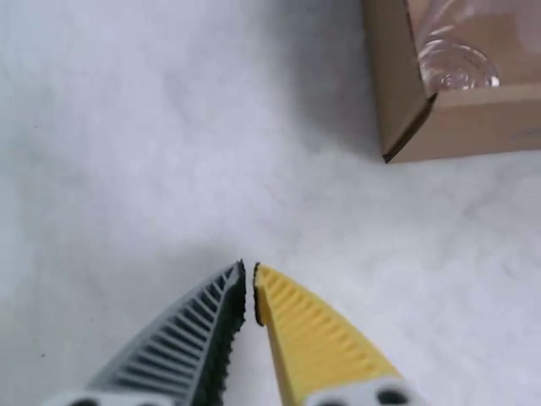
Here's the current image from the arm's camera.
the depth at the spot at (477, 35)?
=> About 16.3 cm
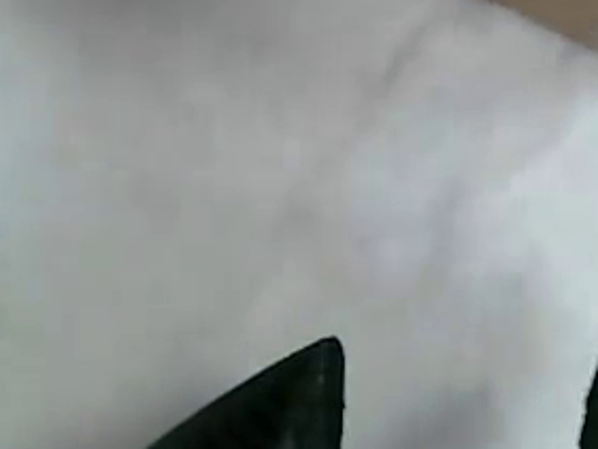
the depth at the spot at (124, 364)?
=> About 16.1 cm
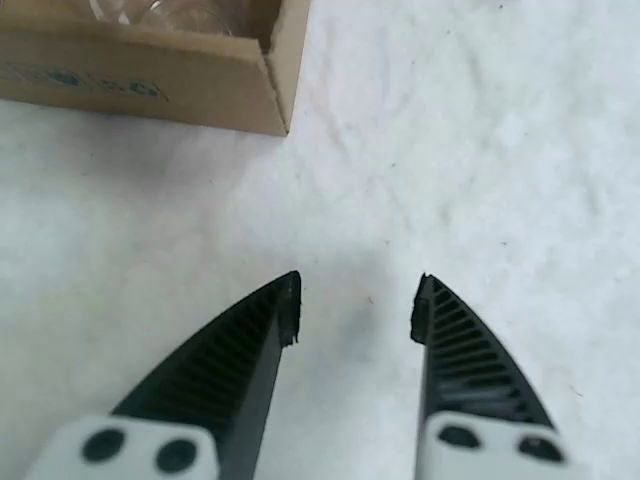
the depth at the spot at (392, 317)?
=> About 15.1 cm
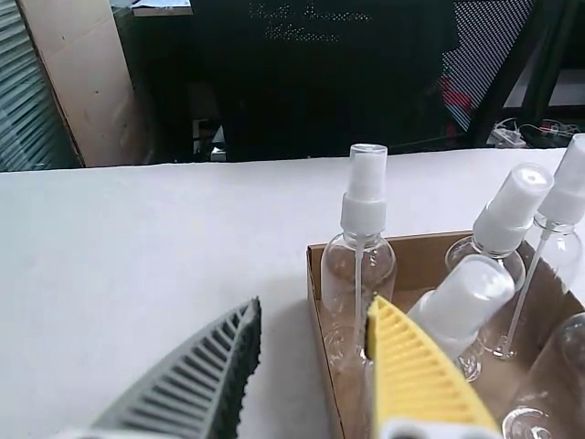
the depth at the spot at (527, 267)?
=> About 24.8 cm
